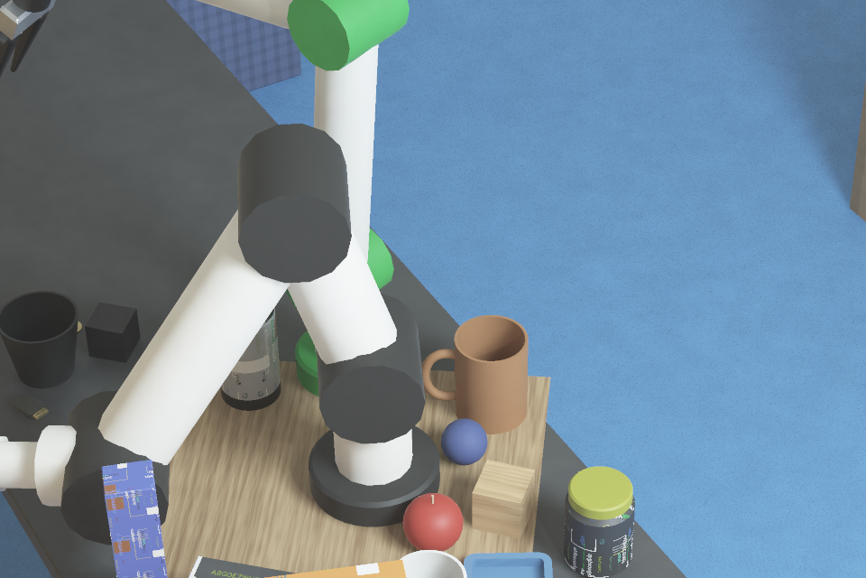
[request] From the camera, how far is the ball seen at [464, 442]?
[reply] The ball seen at [464, 442] sits about 2.30 m away.
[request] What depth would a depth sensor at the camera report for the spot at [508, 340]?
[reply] About 2.38 m.
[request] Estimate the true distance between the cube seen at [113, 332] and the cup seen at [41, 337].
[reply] It's about 0.09 m.
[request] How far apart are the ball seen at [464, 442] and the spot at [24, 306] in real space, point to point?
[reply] Approximately 0.52 m.
